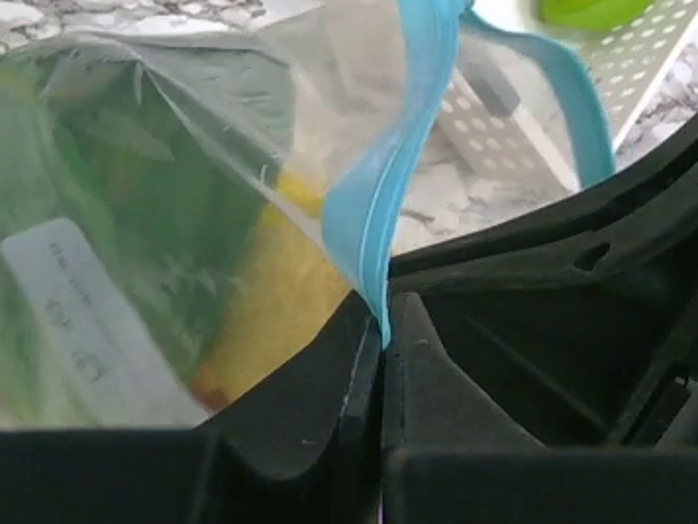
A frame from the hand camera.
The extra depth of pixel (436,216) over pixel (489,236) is 0.240 m.
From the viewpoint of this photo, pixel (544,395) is 0.188 m away.
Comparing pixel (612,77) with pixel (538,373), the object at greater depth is pixel (612,77).
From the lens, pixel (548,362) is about 0.184 m away.
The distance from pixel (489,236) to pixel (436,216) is 0.241 m.
